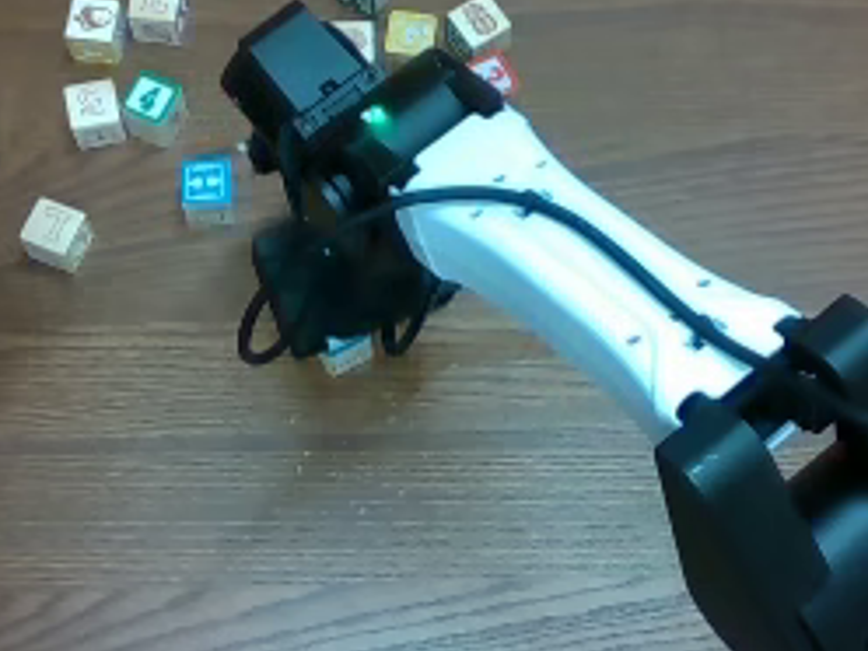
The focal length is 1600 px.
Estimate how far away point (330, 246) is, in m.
0.79
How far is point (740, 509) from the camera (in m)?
0.53
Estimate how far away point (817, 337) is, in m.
0.54
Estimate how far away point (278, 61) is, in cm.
72.9
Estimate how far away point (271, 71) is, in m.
0.73
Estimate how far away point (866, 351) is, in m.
0.54
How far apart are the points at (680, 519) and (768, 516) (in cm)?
3.4
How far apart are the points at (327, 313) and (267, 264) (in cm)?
4.0
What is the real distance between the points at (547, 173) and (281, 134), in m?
0.17
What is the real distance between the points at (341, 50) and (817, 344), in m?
0.29
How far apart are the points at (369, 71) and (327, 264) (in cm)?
11.1
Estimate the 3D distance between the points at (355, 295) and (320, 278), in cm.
2.2
